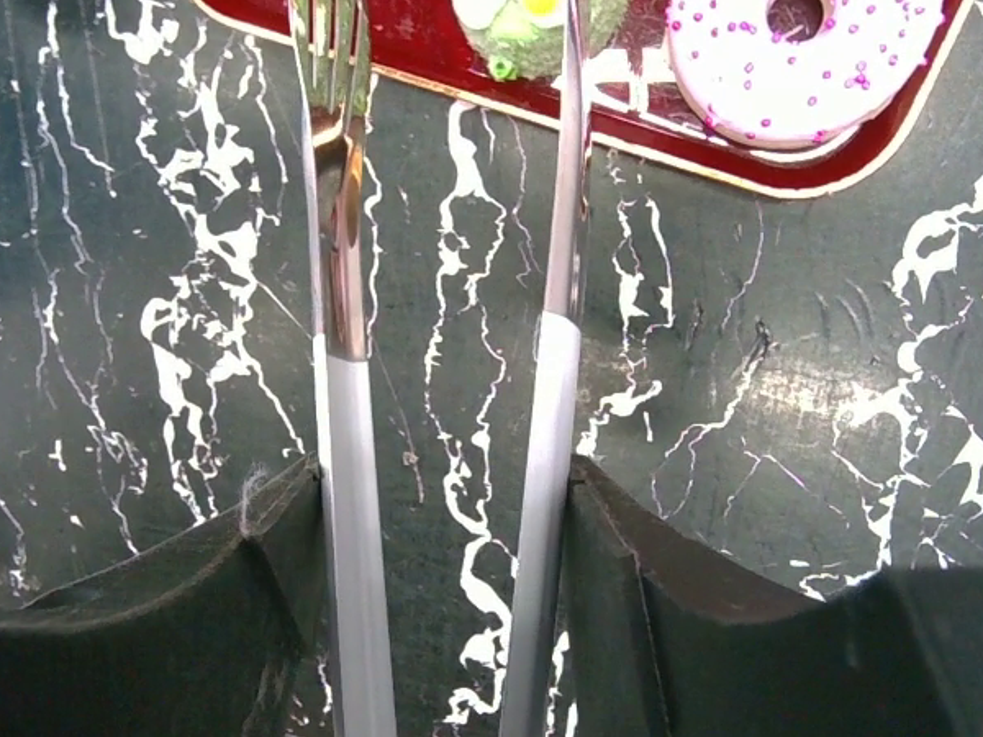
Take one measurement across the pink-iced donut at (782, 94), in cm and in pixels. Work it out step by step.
Actual size ≈ 6.1 cm
Opposite edges: (672, 66), (916, 66)
Apparent size = 916 - 672 = 244 px
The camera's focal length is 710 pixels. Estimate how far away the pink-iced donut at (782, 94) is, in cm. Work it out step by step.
Distance = focal length × actual size / apparent size = 710 × 6.1 / 244 = 17.8 cm
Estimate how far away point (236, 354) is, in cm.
29.7
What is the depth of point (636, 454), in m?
0.263
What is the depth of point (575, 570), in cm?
11.0
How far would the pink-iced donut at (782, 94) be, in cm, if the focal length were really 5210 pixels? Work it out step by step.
Distance = focal length × actual size / apparent size = 5210 × 6.1 / 244 = 130.2 cm
